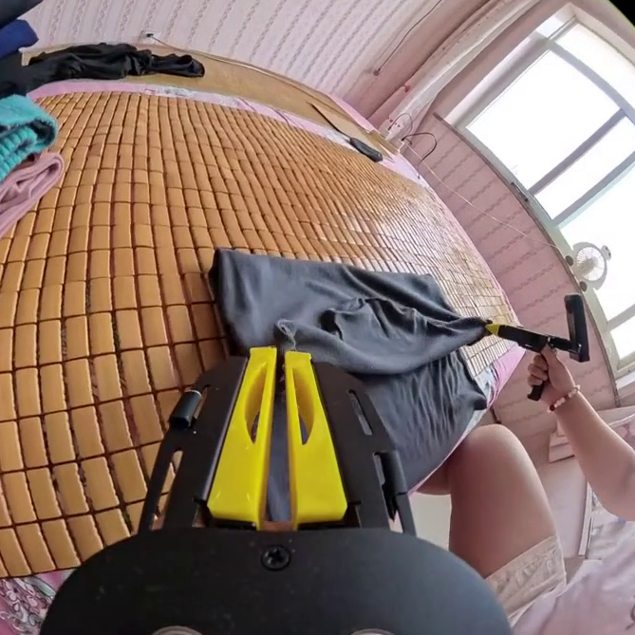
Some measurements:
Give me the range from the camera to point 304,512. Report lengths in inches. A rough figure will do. 2 in
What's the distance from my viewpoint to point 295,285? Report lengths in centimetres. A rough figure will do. 32 cm
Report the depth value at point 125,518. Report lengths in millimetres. 117 mm
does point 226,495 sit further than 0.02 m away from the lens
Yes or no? yes
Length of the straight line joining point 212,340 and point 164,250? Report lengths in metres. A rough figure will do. 0.11 m
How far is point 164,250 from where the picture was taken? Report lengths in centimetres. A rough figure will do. 25 cm
